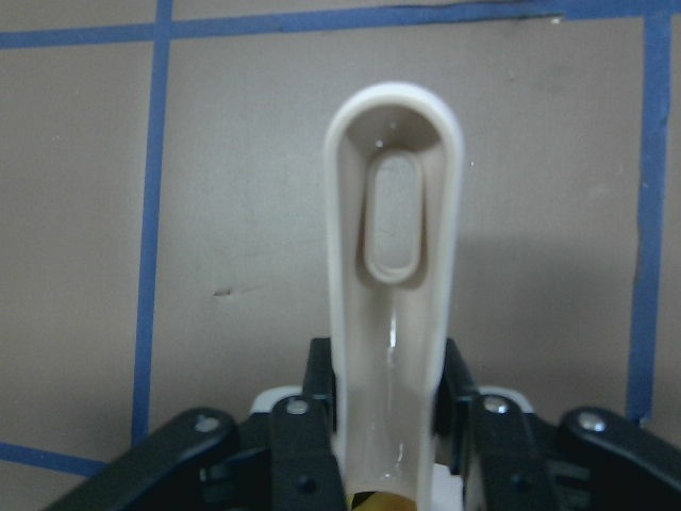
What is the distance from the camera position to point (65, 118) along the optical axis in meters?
0.281

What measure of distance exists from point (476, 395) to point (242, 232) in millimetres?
175

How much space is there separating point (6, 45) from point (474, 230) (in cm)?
29.2

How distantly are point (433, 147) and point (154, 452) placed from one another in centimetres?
10.3

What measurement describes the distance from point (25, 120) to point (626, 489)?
0.334 m

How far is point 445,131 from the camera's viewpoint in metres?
0.134

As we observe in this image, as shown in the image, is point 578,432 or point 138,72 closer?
point 578,432

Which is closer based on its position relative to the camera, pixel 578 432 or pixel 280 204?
pixel 578 432

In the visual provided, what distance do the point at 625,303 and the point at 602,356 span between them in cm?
2.5

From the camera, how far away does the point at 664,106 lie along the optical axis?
0.211m

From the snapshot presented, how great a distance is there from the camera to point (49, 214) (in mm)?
284

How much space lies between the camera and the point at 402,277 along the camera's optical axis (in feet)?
0.509

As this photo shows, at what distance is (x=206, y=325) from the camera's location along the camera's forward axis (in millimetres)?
268

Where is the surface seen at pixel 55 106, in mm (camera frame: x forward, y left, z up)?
(283, 167, 85)

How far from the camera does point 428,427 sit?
140 mm

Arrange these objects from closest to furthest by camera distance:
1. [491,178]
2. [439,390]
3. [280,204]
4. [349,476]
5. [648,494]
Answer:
1. [648,494]
2. [439,390]
3. [349,476]
4. [491,178]
5. [280,204]

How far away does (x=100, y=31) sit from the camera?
276mm

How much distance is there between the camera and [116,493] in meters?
0.081

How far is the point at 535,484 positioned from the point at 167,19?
28.0 cm

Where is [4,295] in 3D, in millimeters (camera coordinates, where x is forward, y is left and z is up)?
(291, 202, -25)

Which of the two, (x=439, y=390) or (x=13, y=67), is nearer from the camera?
(x=439, y=390)

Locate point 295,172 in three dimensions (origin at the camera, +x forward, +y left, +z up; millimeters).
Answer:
(252, 26, 42)

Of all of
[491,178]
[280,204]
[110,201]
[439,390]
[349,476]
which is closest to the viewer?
[439,390]
